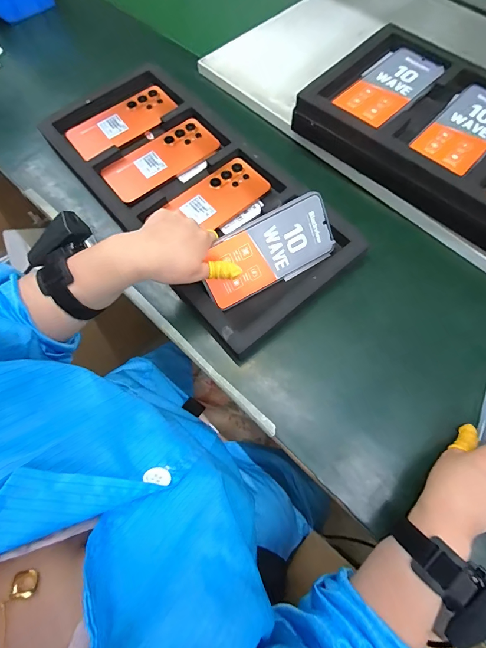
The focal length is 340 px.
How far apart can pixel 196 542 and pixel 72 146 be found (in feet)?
1.811

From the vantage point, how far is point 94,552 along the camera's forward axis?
19.3 cm

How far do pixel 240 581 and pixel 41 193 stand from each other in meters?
0.551

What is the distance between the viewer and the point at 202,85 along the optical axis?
0.595 metres

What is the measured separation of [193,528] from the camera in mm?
233

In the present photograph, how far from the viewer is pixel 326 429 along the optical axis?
1.350 ft

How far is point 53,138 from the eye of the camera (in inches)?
20.21

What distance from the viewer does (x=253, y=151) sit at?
480mm

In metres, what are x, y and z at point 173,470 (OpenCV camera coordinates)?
(-0.054, 0.113, 0.259)

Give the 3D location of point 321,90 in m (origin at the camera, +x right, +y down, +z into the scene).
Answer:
(0.104, -0.309, 0.446)

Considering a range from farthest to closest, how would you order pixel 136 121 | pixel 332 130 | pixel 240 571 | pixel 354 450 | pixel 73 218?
pixel 136 121 → pixel 332 130 → pixel 354 450 → pixel 73 218 → pixel 240 571

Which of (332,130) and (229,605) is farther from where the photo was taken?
(332,130)

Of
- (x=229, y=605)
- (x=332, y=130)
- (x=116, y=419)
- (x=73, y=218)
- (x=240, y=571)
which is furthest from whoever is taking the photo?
(x=332, y=130)

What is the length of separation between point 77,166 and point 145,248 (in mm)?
258

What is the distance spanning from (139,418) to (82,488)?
80 millimetres

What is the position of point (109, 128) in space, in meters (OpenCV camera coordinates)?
(-0.206, -0.302, 0.520)

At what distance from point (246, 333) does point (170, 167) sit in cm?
28.4

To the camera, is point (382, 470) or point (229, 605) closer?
point (229, 605)

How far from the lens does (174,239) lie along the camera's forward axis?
0.345 meters

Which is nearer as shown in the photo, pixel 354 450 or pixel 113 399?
pixel 113 399

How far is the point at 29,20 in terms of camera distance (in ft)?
2.148

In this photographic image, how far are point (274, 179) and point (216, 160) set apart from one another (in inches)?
3.56

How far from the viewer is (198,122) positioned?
0.516 metres
